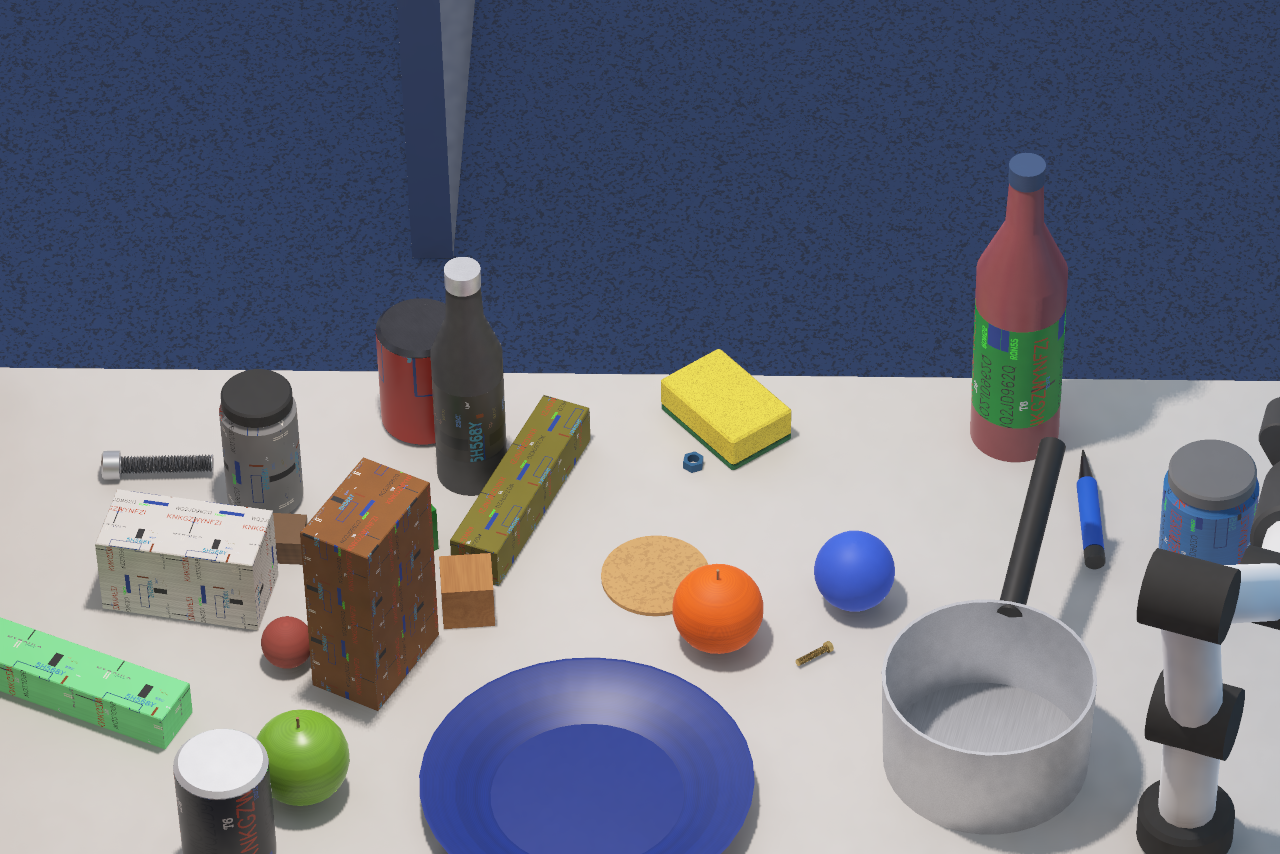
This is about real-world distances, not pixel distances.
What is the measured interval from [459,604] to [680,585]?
184 mm

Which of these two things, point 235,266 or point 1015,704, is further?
point 235,266

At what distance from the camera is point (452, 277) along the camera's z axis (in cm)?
424.0

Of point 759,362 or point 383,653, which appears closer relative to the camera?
point 383,653

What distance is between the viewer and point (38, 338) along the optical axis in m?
5.79

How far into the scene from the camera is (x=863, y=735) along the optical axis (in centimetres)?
417.9

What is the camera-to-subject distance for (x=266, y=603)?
4289mm

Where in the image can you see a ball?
[854,571]

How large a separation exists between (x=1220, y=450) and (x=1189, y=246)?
64.71 inches

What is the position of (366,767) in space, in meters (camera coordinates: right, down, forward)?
(-0.220, 0.273, 4.161)

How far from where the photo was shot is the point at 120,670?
419.3 centimetres

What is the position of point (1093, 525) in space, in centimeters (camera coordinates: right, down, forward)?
(37.8, 8.2, 432.4)

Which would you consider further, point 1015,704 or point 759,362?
point 759,362

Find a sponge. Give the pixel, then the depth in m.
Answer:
(726, 409), 4.407 m

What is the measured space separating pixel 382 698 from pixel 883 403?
0.55 metres

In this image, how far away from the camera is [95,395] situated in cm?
448.1

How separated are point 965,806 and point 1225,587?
0.37 metres

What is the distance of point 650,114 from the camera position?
6.05 meters

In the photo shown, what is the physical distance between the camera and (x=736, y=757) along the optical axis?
4.14 metres
